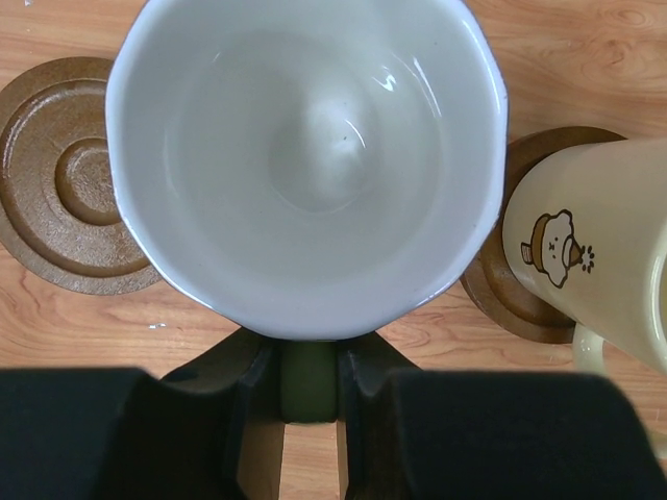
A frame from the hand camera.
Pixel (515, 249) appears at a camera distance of 18.7 cm.
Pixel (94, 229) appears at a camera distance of 19.3 cm.
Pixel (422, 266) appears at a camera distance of 9.4 cm.
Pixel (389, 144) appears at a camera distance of 11.1 cm.
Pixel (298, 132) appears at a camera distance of 11.6 cm.
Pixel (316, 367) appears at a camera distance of 9.8 cm.
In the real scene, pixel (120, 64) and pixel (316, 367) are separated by 7.7 cm, point to point.
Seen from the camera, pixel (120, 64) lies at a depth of 7.8 cm.
